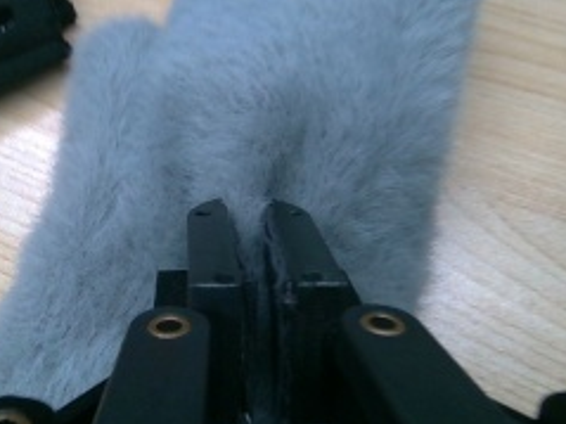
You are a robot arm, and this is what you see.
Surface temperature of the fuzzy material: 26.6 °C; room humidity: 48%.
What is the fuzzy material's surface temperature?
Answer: 26.6 °C
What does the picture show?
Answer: A black two-fingered gripper is over a fuzzy grey-blue piece of material on a light wood-grain surface.
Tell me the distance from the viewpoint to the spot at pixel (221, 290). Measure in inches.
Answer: 2.9
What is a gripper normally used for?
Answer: It is used for grasping and holding objects.
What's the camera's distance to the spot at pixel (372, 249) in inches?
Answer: 4.5
